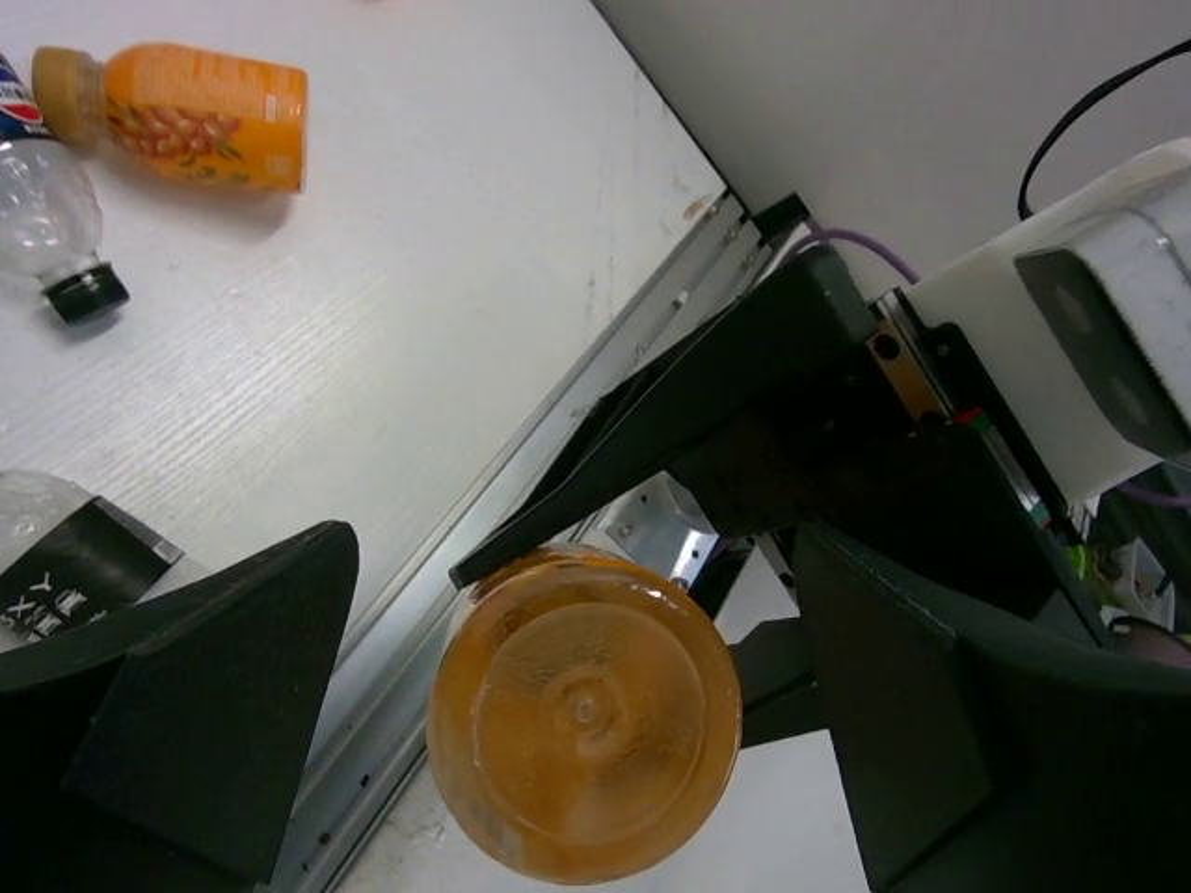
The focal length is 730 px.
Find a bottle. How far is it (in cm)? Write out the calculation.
Pixel: (205, 116)
Opposite edges: (161, 172), (179, 45)
Span in pixels = √((179 - 161)² + (172 - 45)²) = 128 px
Real span ≈ 5.9 cm
Depth = focal length · real span / span in pixels = 730 · 5.9 / 128 = 33.6 cm
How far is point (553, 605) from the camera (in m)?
0.144
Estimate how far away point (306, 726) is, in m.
0.127
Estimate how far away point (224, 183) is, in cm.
37.2
